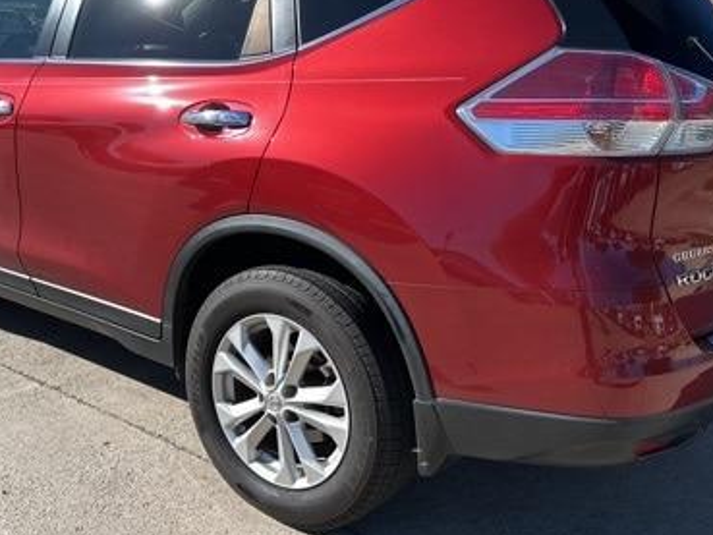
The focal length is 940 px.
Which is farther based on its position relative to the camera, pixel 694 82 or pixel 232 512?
pixel 232 512

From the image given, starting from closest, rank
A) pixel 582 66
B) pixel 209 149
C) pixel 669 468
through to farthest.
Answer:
pixel 582 66
pixel 209 149
pixel 669 468

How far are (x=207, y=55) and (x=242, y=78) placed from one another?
22 cm

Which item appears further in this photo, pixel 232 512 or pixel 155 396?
pixel 155 396

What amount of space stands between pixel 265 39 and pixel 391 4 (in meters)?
0.42

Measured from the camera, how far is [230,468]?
2953 mm

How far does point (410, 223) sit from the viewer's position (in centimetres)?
239

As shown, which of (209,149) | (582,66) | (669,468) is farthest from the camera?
(669,468)

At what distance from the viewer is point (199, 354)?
2936 mm

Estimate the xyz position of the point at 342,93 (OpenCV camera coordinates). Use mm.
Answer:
(-38, -467, 2524)

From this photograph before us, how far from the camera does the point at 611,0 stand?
237 centimetres

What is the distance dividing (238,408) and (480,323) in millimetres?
910

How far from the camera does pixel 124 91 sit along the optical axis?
3.02 m

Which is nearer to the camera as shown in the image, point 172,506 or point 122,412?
point 172,506

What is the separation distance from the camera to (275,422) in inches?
111

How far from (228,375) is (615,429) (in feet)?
3.91

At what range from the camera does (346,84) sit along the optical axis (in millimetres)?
2527

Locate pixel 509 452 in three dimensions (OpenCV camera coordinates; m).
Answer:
(0.39, 0.48, 2.46)

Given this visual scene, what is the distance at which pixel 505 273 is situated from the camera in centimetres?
229

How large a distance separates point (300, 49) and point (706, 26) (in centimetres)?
110

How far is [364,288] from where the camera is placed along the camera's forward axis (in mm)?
2617

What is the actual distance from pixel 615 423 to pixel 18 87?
236 cm

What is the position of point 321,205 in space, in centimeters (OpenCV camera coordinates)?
(-10, -17, 254)
